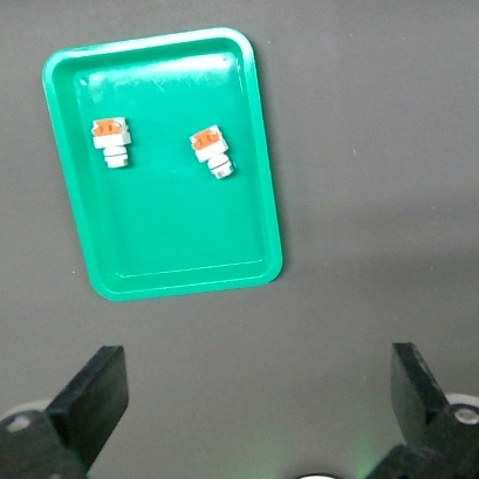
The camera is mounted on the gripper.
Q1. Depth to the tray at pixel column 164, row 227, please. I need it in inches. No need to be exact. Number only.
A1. 25

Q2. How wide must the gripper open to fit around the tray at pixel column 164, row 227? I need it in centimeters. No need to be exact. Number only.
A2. 26

